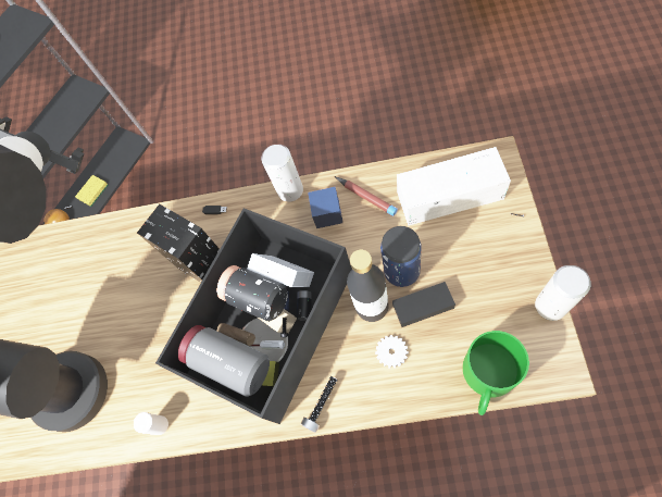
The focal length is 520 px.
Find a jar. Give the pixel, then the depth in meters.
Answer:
(401, 256), 0.838 meters

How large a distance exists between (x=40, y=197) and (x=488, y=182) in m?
0.702

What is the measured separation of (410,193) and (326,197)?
0.515 feet

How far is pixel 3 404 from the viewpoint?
0.741 metres

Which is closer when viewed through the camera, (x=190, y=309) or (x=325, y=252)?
(x=190, y=309)

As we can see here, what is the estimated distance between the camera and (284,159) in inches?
36.95

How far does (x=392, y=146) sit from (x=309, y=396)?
3.844 ft

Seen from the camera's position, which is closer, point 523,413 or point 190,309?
point 190,309

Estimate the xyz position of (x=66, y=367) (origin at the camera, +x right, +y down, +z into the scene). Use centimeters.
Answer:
(-46.5, 20.9, 92.1)

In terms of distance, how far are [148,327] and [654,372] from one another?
134.9 cm

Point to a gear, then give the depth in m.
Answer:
[396, 347], 0.907 m

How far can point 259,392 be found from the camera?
3.007 feet

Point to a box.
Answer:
(452, 186)

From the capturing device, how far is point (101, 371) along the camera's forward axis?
956mm

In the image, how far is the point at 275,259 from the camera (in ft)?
3.015

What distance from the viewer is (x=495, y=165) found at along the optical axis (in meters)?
0.943

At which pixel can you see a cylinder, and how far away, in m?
(237, 334), 0.911 m

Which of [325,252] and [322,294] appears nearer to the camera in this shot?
[322,294]

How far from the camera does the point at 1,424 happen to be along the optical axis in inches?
37.92

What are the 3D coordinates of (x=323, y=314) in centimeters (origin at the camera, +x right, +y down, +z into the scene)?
(-1.3, 11.4, 89.8)

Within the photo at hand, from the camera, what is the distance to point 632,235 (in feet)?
5.322
